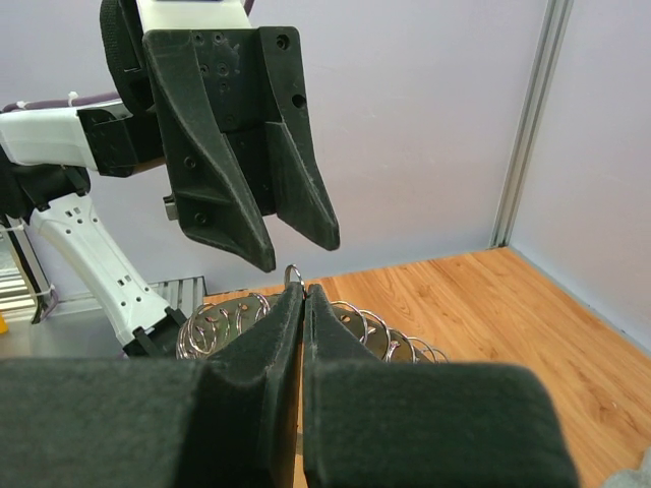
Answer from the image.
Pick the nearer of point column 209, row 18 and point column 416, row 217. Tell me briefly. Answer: The nearer one is point column 209, row 18.
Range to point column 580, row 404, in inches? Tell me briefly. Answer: Roughly 22.3 inches from the viewpoint.
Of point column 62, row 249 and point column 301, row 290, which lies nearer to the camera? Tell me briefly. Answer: That's point column 301, row 290.
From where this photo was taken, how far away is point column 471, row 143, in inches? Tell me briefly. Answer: Close to 33.6 inches.
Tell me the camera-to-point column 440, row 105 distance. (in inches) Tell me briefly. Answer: 31.2 inches or so.
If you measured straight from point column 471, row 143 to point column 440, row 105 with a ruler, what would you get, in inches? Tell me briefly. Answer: Around 4.8 inches, point to point.
